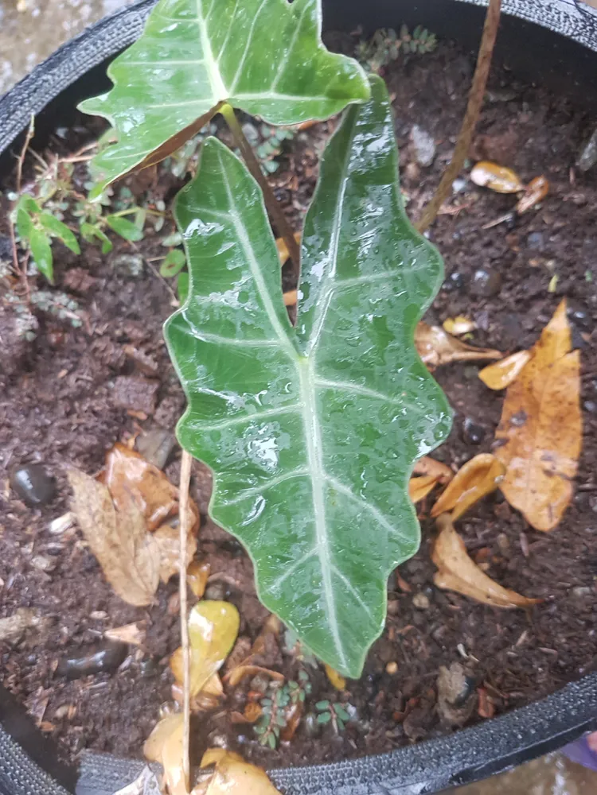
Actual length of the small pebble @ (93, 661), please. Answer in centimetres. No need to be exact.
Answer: 3 cm
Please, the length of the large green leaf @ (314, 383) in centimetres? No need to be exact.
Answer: 21 cm
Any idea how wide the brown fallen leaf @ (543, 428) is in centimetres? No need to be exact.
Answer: 4 cm
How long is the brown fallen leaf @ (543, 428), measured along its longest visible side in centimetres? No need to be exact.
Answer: 10 cm
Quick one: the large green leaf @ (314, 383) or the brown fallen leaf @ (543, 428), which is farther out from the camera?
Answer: the brown fallen leaf
